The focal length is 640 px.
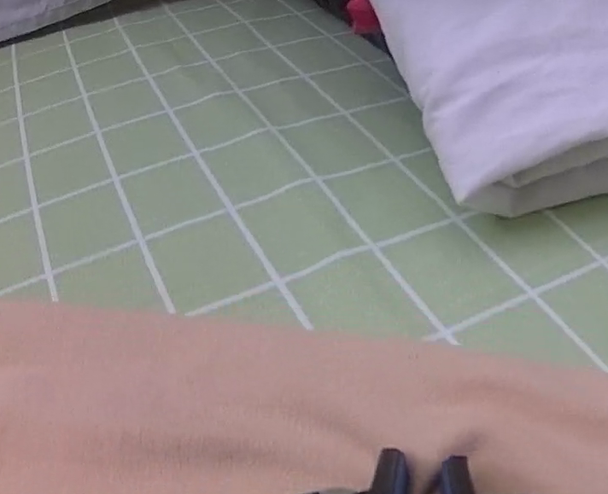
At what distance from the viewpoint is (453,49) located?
0.231 metres

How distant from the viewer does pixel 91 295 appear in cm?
22.6

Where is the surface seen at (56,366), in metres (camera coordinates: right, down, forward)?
(-0.077, 0.034, 0.182)

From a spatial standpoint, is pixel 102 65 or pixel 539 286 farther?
pixel 102 65

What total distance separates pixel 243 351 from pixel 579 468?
10.7cm

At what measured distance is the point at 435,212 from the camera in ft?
0.836

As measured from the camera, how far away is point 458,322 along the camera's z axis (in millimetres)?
210

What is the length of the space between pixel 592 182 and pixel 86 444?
0.219 metres

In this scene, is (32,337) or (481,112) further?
(481,112)

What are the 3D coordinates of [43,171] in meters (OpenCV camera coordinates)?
(-0.127, -0.038, 0.290)

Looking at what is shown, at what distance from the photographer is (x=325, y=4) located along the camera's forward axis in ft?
1.334

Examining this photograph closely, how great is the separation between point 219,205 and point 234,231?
0.063 feet

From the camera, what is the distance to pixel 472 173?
22.1 cm

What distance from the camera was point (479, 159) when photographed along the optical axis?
0.722ft

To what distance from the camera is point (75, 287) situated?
230 mm

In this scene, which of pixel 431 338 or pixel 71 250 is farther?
pixel 71 250

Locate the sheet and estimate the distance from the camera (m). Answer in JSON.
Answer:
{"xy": [261, 177], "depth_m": 0.276}

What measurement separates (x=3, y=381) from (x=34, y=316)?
0.028 m
